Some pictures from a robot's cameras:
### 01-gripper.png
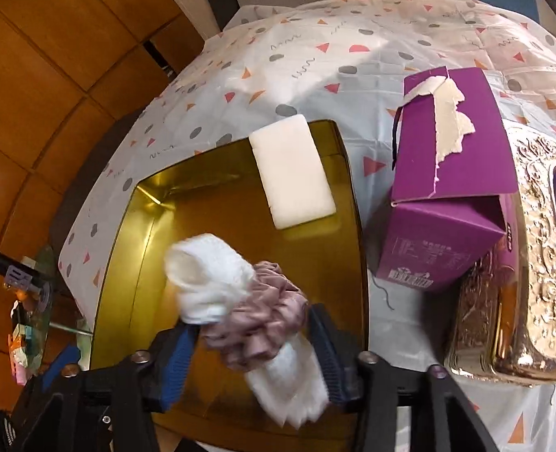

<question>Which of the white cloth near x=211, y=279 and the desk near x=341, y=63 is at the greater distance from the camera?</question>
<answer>desk</answer>
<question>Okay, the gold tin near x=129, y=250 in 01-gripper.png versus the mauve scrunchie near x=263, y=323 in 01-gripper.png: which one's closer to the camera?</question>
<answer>mauve scrunchie</answer>
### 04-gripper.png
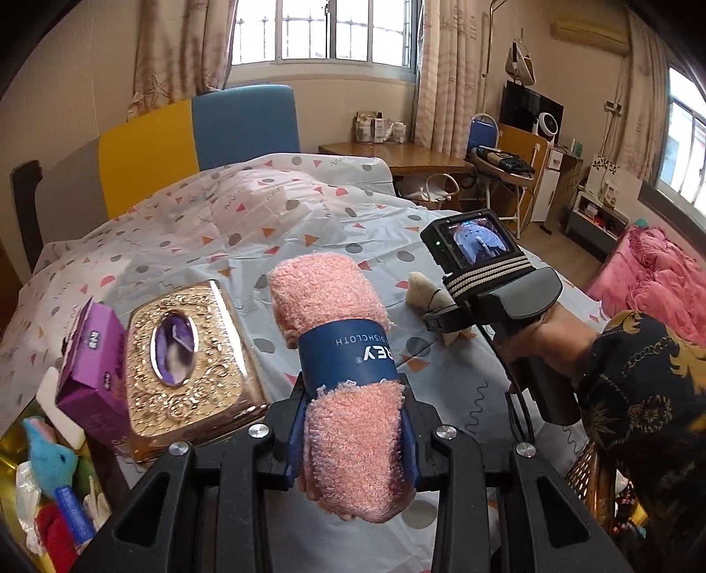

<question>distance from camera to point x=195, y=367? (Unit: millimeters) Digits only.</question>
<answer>173</answer>
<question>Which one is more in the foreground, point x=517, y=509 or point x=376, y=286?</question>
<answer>point x=517, y=509</answer>
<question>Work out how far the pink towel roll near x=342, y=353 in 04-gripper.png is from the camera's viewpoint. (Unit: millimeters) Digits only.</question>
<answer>100</answer>
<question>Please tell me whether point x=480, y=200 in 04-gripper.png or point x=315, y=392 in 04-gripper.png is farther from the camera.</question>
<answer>point x=480, y=200 in 04-gripper.png</answer>
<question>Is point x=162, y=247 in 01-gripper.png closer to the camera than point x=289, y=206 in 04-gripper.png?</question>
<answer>yes</answer>
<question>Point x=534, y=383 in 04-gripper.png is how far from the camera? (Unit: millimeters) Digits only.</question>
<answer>189</answer>
